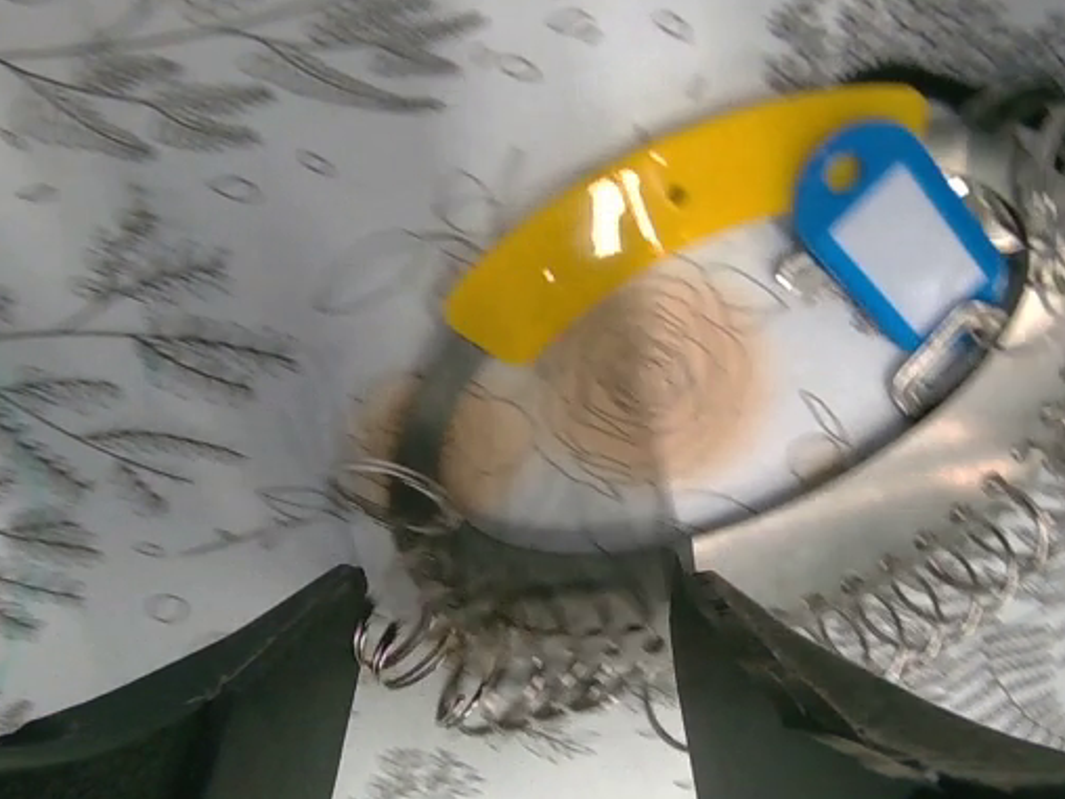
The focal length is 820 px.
- Starting from the centre of the picture, which direction leads toward the blue-tagged key at (877, 212), left or right?
= right
- If the image were mistakenly rotated a full 360 degrees, which side of centre would the yellow-tagged key at (724, 173) land on, left or right?
= right
